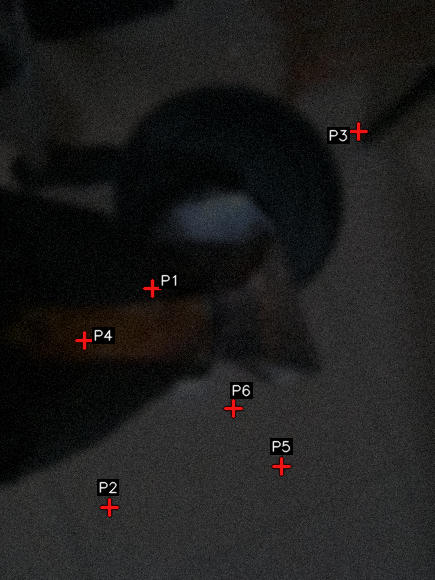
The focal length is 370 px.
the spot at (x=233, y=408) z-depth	618 millimetres
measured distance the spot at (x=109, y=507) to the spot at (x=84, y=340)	632 millimetres
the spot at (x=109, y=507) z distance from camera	577 millimetres
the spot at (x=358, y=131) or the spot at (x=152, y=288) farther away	The spot at (x=358, y=131)
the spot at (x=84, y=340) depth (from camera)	63 millimetres
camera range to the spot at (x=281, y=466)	617 millimetres
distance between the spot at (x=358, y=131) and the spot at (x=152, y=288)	717 millimetres
